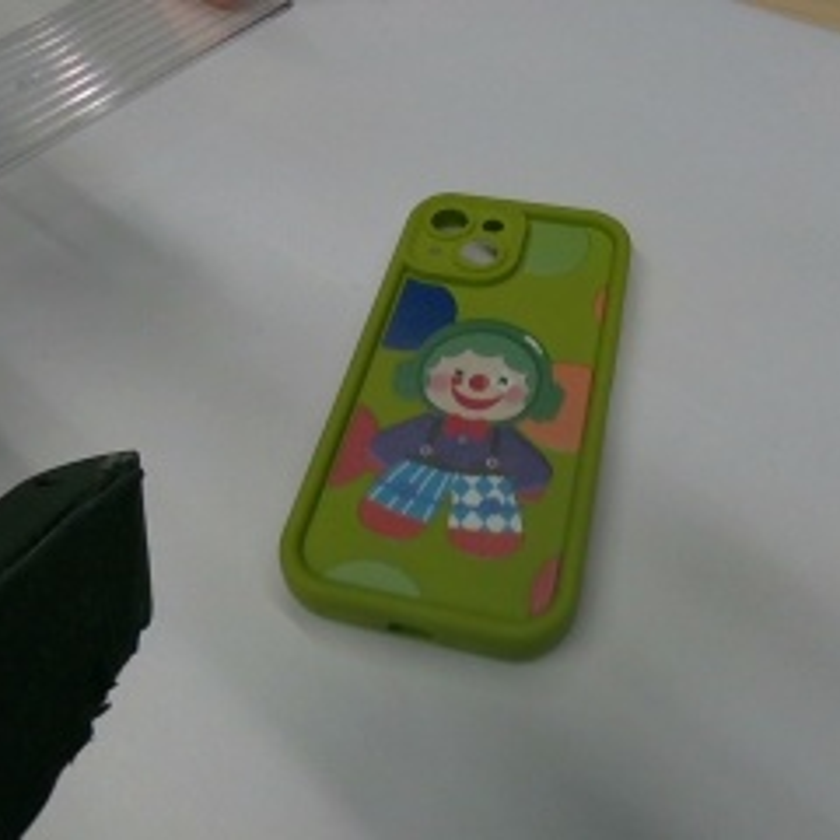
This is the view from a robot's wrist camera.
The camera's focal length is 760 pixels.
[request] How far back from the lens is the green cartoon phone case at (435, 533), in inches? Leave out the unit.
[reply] 7.6
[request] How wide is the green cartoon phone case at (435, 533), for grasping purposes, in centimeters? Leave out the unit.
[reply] 7.5
